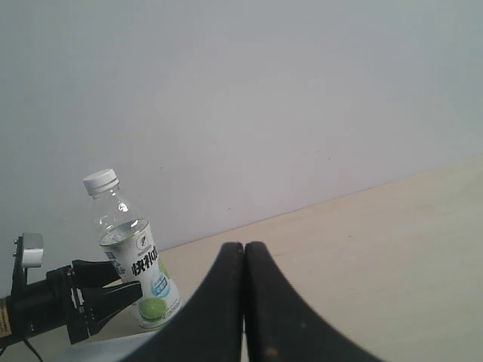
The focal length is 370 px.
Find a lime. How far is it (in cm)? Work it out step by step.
Pixel: (153, 308)
Endpoints: (140, 313), (166, 304)
Size in the image = sqrt((166 - 140)^2 + (313 - 304)^2) = 28 px
Physical size ≈ 3.5 cm
Distance = focal length * physical size / size in the image = 370 * 3.5 / 28 = 46.2 cm
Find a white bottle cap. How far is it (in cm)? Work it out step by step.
Pixel: (103, 180)
Endpoints: (86, 187), (115, 175)
Size in the image = sqrt((115 - 86)^2 + (187 - 175)^2) = 31 px
Physical size ≈ 3.6 cm
Distance = focal length * physical size / size in the image = 370 * 3.6 / 31 = 43.0 cm
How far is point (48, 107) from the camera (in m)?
0.63
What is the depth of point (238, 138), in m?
0.66
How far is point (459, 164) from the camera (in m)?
0.67
